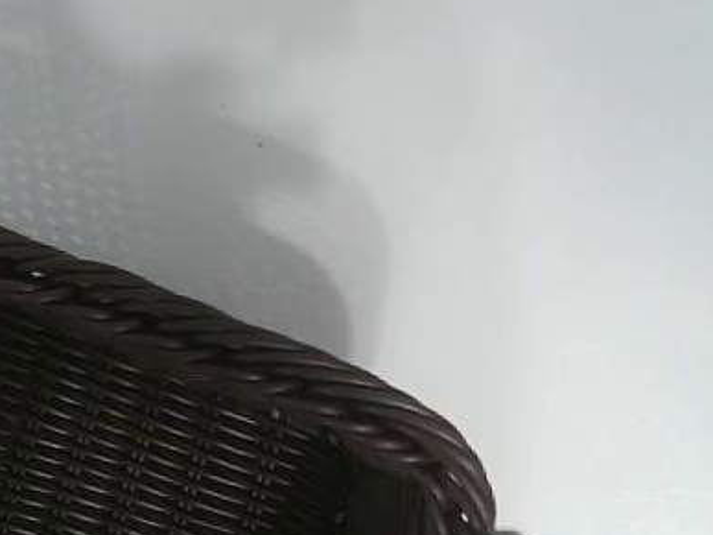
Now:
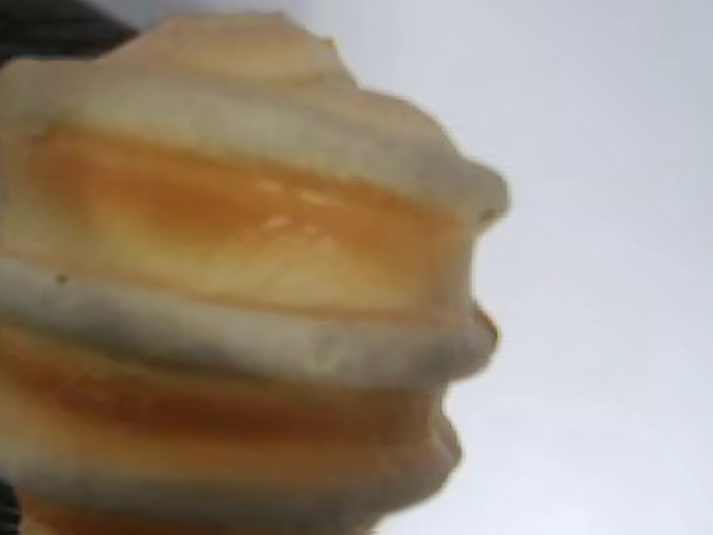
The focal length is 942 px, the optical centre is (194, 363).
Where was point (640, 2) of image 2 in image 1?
[464, 172]
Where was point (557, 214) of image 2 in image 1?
[432, 357]
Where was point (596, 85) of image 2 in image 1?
[442, 245]
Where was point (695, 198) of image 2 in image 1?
[548, 324]
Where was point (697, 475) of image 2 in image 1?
out of view
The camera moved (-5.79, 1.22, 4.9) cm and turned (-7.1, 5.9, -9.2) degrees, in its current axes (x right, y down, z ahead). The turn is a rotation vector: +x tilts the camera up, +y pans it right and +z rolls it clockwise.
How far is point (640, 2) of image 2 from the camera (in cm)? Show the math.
Same point in image 1: (464, 172)
Lens distortion: small
With the camera's turn undone = (464, 172) rotated by (7.1, -5.9, 9.2) degrees = (405, 93)
Parallax in x = 405 - 640 = -235 px
Pixels from centre = 405 - 194 = 211 px
Depth = (focal length * move right - pixels from centre * move ahead) / parallax = (942 * (-5.79) - 211 * 4.9) / (-235) = (-5454.18 - 1033.9) / (-235) = -6488.08 / (-235) = 27.6 cm
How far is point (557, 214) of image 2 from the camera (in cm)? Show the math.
Same point in image 1: (432, 357)
Lens distortion: small
With the camera's turn undone = (432, 357) rotated by (7.1, -5.9, 9.2) degrees = (340, 271)
Parallax in x = 340 - 557 = -217 px
Pixels from centre = 340 - 194 = 146 px
Depth = (focal length * move right - pixels from centre * move ahead) / parallax = (942 * (-5.79) - 146 * 4.9) / (-217) = (-5454.18 - 715.4) / (-217) = -6169.58 / (-217) = 28.4 cm
